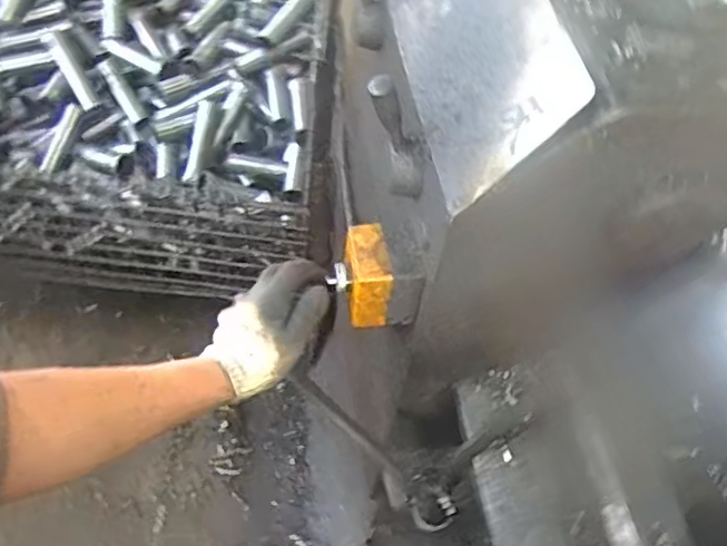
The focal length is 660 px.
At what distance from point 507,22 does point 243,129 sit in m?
1.026

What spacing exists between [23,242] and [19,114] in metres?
0.316

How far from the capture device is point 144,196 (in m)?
1.225

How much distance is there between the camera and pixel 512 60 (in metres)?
0.491

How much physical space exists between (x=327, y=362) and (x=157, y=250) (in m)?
0.455

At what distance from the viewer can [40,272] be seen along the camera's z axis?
1.421 metres

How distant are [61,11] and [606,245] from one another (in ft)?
4.533

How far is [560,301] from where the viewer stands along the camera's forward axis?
2.087ft

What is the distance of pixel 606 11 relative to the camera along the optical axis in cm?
48.5

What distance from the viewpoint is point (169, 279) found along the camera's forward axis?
1.412 metres

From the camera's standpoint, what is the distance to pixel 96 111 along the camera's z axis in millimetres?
1473

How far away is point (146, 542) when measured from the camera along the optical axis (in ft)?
4.318

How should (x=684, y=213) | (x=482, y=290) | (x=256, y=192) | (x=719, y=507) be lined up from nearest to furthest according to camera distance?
(x=684, y=213) < (x=482, y=290) < (x=719, y=507) < (x=256, y=192)

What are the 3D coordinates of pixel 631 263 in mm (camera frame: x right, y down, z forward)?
(237, -8, 583)

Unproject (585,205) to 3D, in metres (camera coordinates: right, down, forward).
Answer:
(0.173, -0.053, 0.517)

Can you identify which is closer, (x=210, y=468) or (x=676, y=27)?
(x=676, y=27)

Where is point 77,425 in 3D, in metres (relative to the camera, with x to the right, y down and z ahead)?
(-0.205, 0.109, 0.476)

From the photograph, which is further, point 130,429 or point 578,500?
point 578,500

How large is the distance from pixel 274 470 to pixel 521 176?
1.093 m

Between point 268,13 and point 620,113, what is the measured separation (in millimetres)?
1169

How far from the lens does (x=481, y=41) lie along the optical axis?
0.520 m

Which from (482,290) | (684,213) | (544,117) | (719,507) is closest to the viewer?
(544,117)

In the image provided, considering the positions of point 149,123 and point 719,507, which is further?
point 149,123
